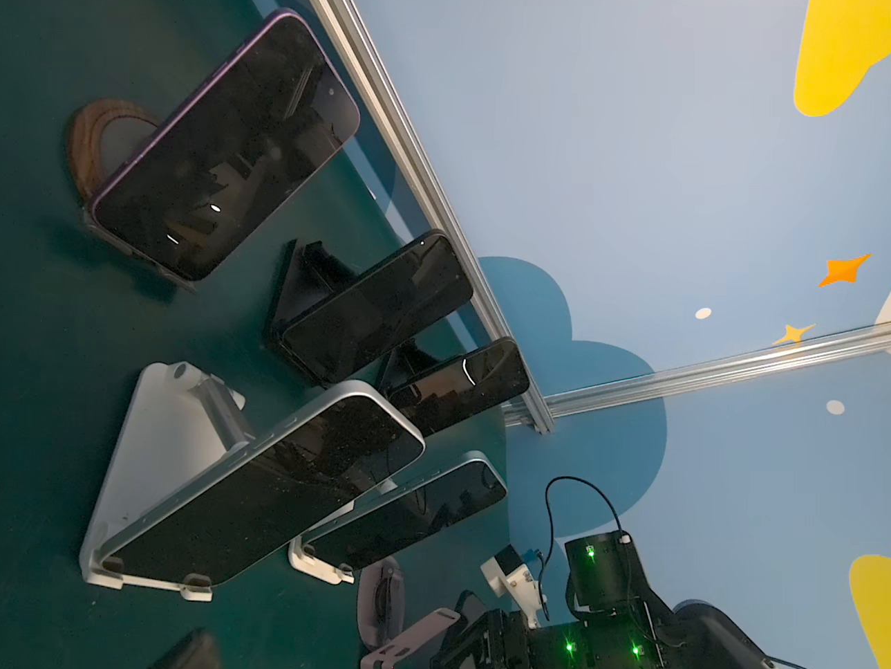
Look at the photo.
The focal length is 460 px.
Is it true that the phone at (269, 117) is anywhere but the right half of the image?
Answer: yes
From the wrist camera's view, which side of the phone faces toward the gripper: left or right?
Answer: right
